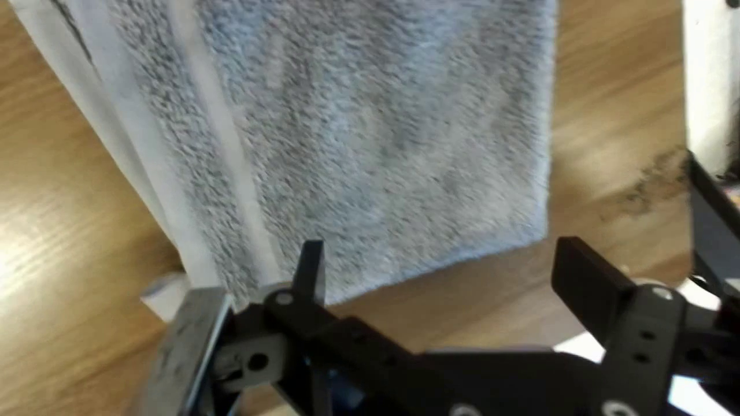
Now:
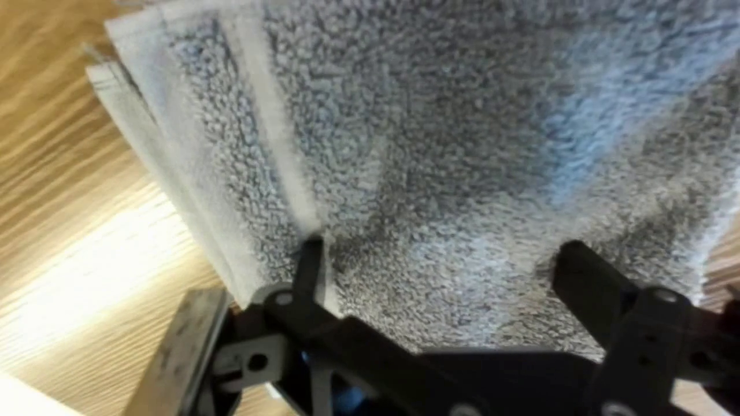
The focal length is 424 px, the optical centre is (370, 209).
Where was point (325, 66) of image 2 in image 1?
out of view
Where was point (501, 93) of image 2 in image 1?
out of view
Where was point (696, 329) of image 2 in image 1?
on the gripper
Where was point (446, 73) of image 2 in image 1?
out of view
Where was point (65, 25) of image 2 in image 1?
out of view
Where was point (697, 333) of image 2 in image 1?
on the gripper
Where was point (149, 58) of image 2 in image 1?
out of view
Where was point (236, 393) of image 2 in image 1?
on the gripper
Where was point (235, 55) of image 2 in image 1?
out of view
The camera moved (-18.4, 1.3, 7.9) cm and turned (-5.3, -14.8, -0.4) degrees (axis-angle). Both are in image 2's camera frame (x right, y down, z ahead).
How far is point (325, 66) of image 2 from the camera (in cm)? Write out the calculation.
In image 1: out of view, so can't triangulate
Depth ≈ 12.3 cm
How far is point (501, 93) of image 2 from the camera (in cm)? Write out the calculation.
In image 1: out of view, so can't triangulate
Depth ≈ 12.6 cm
